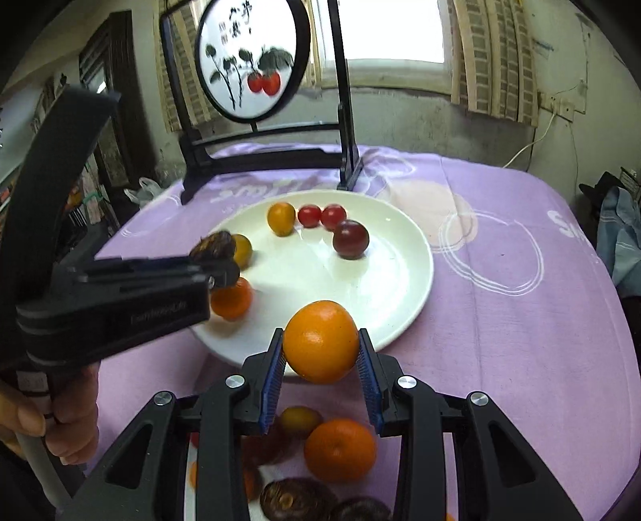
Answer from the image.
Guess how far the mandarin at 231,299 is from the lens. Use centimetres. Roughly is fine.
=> 21
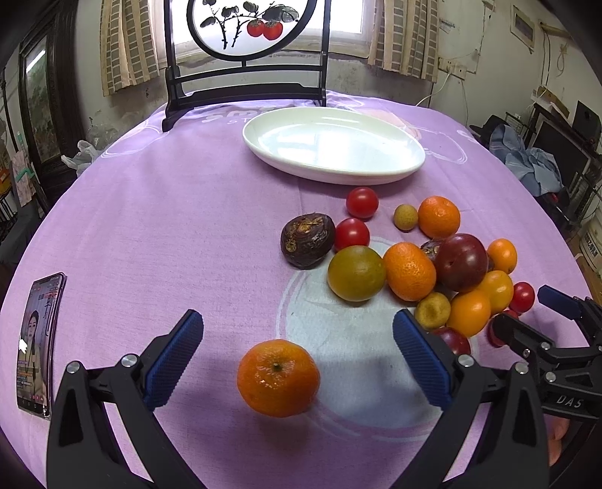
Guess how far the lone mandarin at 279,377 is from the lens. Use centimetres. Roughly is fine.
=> 10
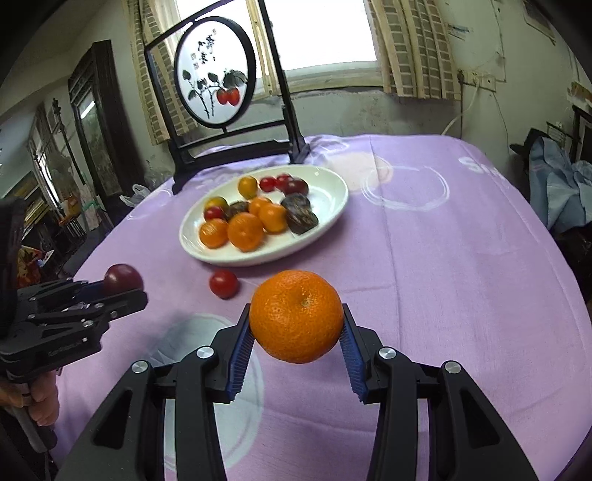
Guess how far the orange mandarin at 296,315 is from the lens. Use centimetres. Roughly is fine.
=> 9
